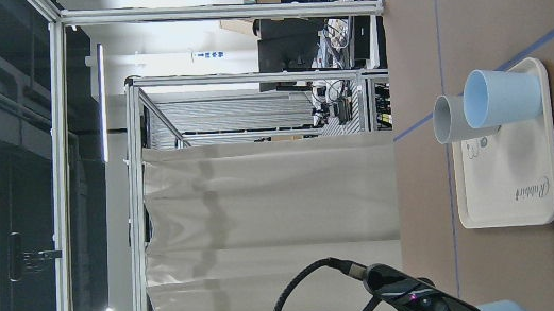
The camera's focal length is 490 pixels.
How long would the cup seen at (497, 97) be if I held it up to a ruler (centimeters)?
close to 9.7 cm
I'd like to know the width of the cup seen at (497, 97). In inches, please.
Best guess: 2.5 in.
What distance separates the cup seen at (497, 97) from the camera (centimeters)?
The cup seen at (497, 97) sits about 61.1 cm away.
